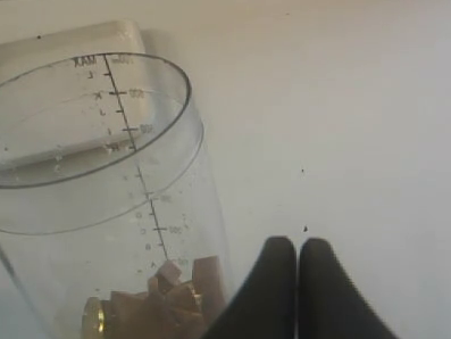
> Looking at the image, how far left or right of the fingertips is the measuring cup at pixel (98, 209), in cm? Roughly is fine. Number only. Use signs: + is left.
7
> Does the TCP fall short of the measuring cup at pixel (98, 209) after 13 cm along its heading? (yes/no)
no
